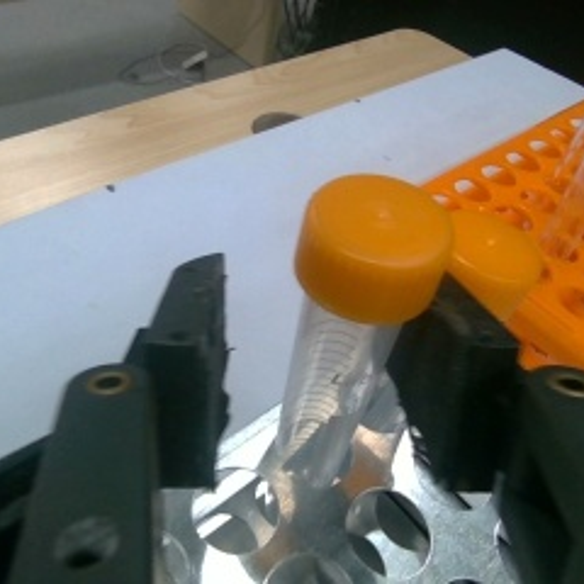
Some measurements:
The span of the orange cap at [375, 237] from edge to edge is 2.2 centimetres.
